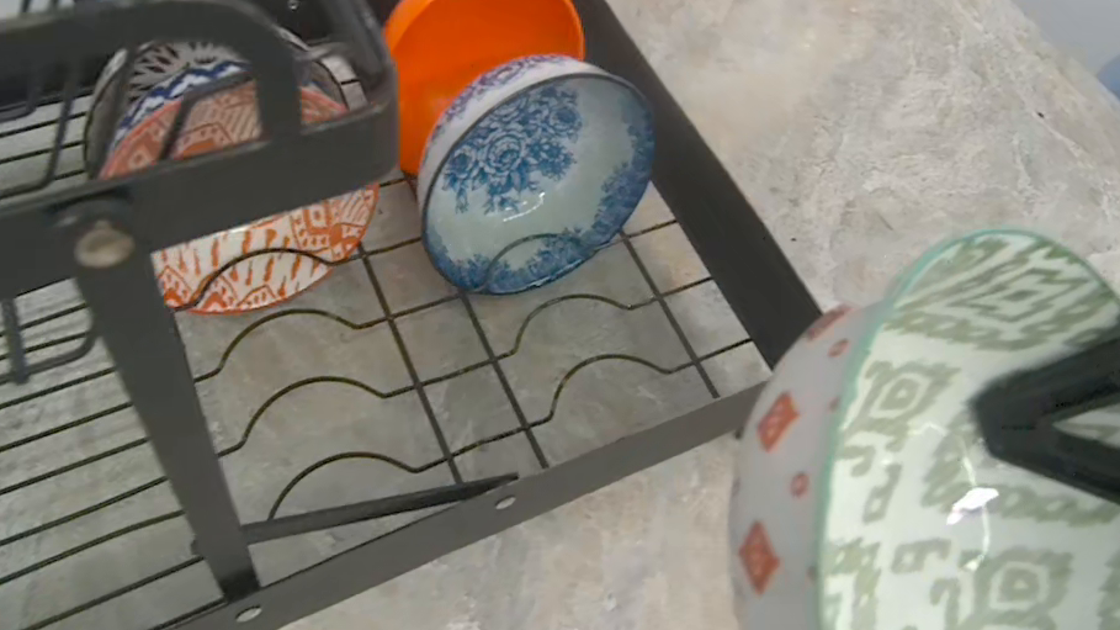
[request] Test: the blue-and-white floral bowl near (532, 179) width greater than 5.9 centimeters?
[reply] yes
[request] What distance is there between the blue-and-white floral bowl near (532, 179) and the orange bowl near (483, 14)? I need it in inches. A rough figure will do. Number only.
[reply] 3
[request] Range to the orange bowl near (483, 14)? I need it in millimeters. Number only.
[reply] 395
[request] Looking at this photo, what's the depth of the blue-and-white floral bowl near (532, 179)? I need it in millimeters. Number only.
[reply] 418
